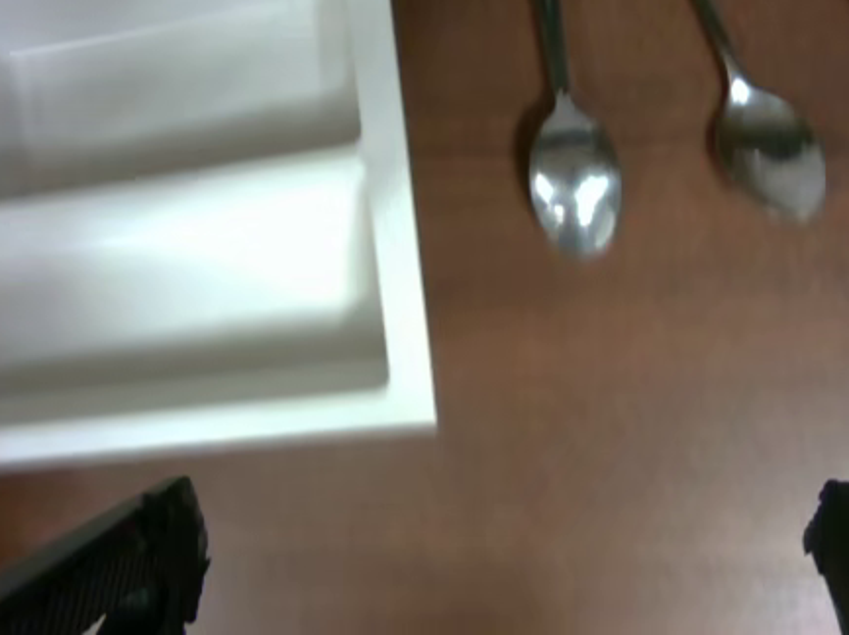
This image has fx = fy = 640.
Along where the gripper points, the separation between its tips and the metal handle at (x=557, y=57) is 0.242 meters.
To be level with the spoon at (x=767, y=144), the gripper must still advance 0.198 meters.
In the gripper frame, the metal handle at (x=557, y=57)'s up/down displacement from the approach line is 0.042 meters up.
Relative to where the gripper currently aims, the spoon at (x=767, y=144) lies 0.110 meters to the right and 0.012 meters up.
